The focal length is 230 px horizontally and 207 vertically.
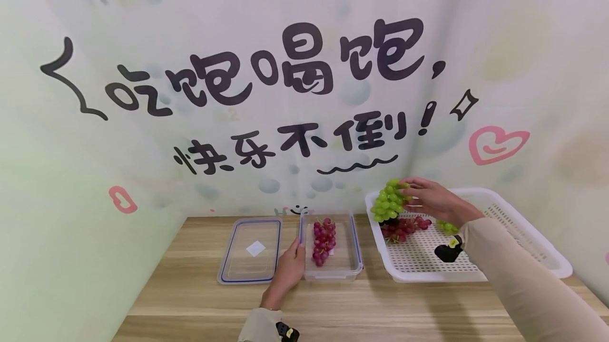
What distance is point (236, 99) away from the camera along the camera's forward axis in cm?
45.6

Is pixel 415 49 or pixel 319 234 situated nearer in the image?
pixel 415 49

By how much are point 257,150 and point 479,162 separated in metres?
0.560

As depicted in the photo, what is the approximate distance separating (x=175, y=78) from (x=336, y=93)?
30.4 cm

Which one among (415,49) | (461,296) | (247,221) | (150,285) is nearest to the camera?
(415,49)

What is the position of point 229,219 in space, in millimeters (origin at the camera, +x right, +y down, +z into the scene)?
(-245, 174, 737)

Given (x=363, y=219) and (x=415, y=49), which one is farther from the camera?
(x=363, y=219)

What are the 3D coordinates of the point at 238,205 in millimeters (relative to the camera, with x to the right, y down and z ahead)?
(-205, 118, 699)

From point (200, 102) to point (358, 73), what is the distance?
0.310 m

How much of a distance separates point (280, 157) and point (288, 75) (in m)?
0.214

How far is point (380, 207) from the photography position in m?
0.504

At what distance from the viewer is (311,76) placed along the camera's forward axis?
0.434 meters

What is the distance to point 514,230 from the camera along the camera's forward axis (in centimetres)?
53.9

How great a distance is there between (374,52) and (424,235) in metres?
0.524

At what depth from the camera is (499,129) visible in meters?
0.523

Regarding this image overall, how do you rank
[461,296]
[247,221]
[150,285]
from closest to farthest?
[461,296] → [150,285] → [247,221]

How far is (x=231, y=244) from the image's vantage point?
0.632m

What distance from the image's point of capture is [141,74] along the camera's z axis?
16.44 inches

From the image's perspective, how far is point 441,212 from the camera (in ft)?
1.461

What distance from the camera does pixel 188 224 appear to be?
2.380 feet

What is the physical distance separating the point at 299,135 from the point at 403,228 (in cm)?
38.0

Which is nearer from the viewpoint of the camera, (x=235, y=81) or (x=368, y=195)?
(x=235, y=81)

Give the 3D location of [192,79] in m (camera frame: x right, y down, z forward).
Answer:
(-0.210, -0.187, 0.422)
